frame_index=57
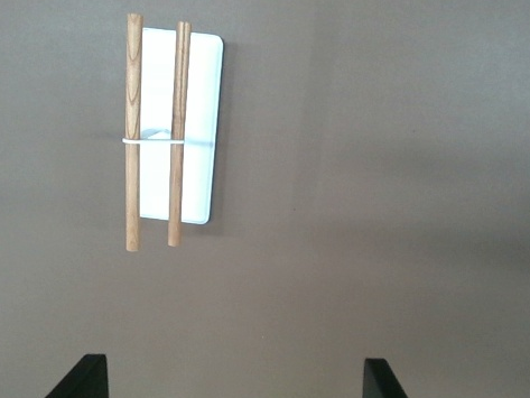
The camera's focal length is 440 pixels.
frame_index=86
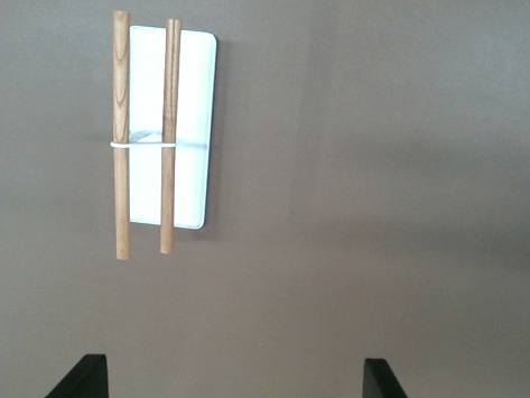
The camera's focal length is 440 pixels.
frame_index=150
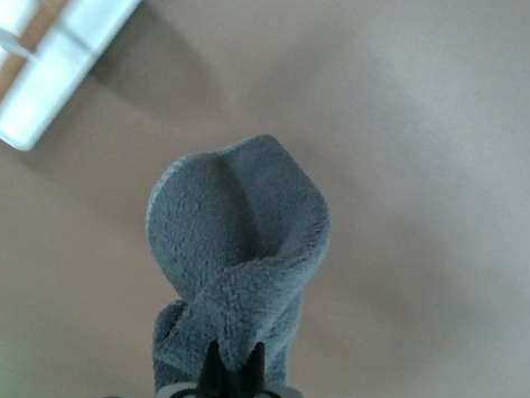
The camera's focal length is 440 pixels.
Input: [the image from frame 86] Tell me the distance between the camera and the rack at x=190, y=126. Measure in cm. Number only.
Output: 53.4
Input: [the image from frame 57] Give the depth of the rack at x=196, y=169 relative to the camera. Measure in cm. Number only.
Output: 56.9
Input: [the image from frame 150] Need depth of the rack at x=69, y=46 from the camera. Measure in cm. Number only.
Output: 33.2
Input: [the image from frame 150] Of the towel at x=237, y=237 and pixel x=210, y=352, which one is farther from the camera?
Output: towel at x=237, y=237
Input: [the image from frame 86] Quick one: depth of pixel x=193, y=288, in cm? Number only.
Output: 59.6
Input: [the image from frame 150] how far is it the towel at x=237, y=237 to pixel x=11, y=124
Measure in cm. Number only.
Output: 27.7
